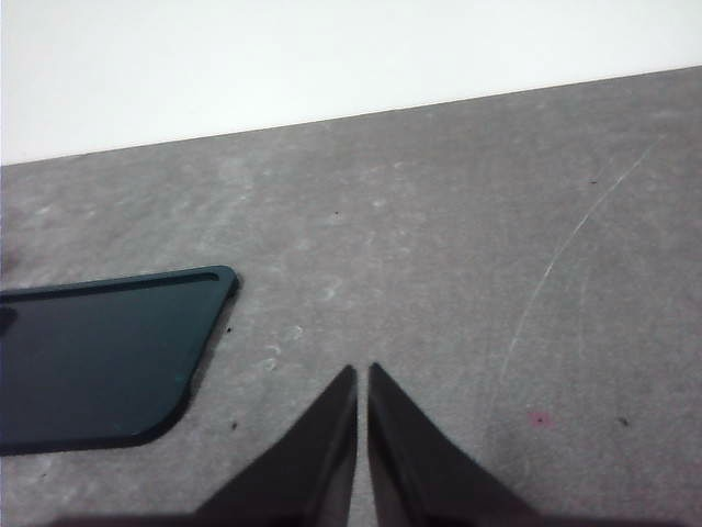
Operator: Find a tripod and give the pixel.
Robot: can't see any tripod
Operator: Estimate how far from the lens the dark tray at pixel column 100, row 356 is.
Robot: 33.4 cm
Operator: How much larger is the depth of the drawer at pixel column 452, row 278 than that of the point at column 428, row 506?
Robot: not in view
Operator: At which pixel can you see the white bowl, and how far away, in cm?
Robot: white bowl not found
